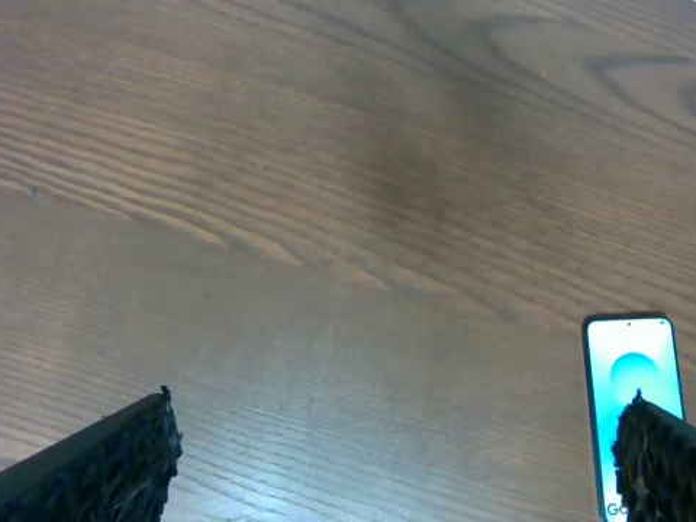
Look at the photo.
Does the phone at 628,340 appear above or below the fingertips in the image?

above

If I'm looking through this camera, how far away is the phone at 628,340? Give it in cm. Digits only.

37.9

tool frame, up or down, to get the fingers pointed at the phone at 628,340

down

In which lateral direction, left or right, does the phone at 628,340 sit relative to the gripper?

right

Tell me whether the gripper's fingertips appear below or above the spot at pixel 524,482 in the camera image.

above

